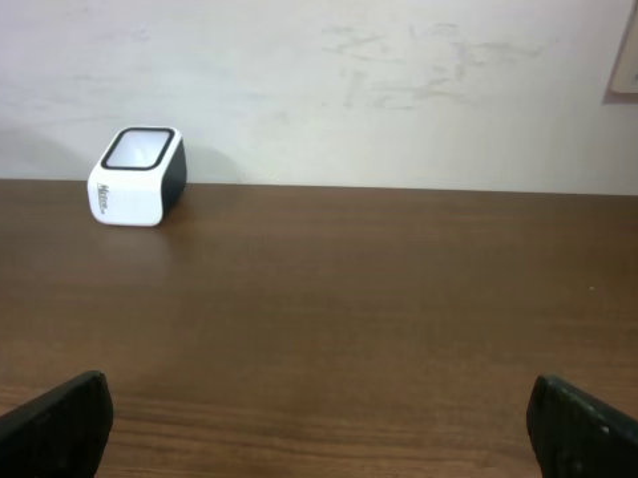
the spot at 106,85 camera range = 579 mm
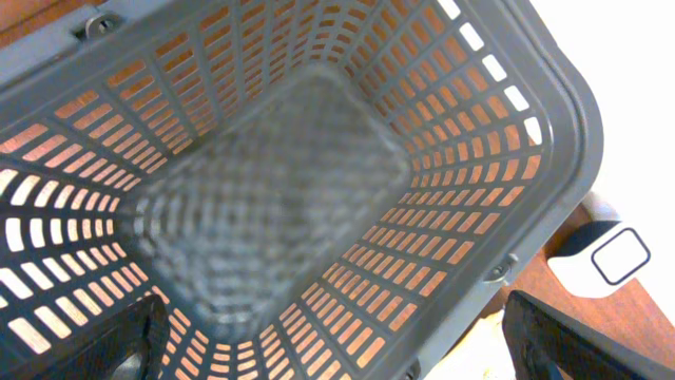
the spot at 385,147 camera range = 503 mm
